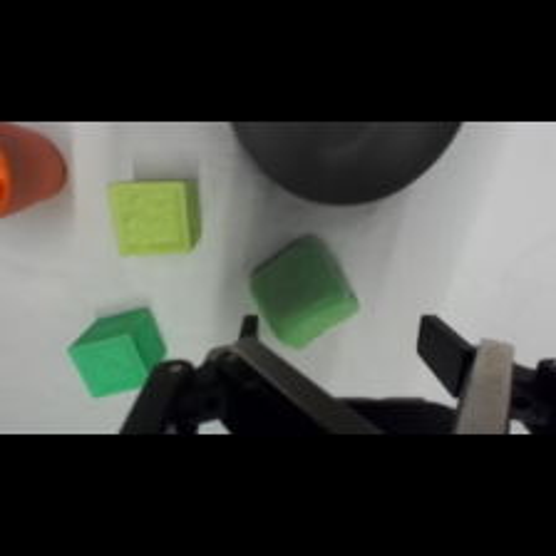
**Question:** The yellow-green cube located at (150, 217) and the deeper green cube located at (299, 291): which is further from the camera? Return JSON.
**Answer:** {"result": "deeper green cube"}

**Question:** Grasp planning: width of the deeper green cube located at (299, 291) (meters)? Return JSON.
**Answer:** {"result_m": 0.075}

